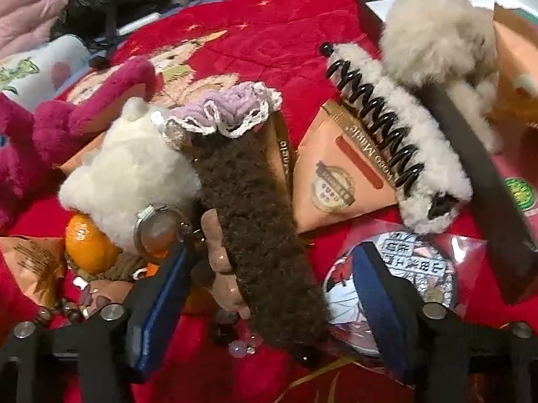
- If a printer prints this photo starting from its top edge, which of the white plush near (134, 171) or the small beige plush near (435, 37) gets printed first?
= the small beige plush
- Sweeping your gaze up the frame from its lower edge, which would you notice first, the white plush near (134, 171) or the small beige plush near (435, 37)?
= the white plush
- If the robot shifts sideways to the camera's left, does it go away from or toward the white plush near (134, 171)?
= toward
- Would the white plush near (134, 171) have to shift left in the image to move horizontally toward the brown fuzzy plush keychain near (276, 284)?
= no
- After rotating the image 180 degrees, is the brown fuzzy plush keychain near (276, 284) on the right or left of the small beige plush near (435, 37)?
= right
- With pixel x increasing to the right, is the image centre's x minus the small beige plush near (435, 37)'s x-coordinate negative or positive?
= negative
